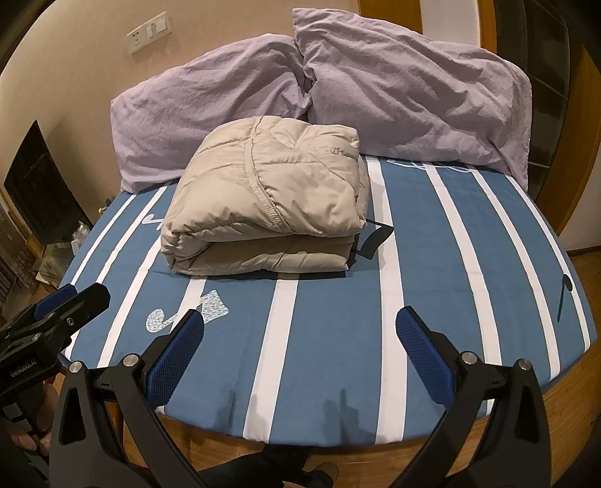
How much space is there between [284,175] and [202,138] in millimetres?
338

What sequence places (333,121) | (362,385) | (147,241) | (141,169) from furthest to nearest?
1. (141,169)
2. (333,121)
3. (147,241)
4. (362,385)

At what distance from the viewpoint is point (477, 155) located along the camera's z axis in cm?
39.0

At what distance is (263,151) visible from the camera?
11.28 inches

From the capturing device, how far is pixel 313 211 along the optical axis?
24.1 centimetres

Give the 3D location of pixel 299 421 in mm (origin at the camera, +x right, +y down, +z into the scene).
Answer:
(-1, 168, 171)

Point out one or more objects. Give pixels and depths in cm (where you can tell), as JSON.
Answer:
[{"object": "striped sheet", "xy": [323, 360], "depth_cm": 21.1}, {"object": "wall", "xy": [75, 75]}]

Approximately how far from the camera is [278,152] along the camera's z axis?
0.278 m

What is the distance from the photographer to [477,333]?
0.631ft

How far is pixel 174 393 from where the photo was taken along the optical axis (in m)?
0.194

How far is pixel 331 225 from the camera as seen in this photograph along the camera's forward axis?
0.241 m

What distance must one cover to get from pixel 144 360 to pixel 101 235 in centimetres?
59.6

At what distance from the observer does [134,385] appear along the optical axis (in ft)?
0.164

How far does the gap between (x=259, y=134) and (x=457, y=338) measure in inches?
15.12

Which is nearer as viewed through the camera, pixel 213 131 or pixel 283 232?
pixel 283 232

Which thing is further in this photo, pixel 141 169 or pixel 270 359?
pixel 141 169

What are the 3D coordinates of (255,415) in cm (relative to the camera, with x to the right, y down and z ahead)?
(-4.4, 16.8, 17.8)

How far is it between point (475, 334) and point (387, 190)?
0.281 m
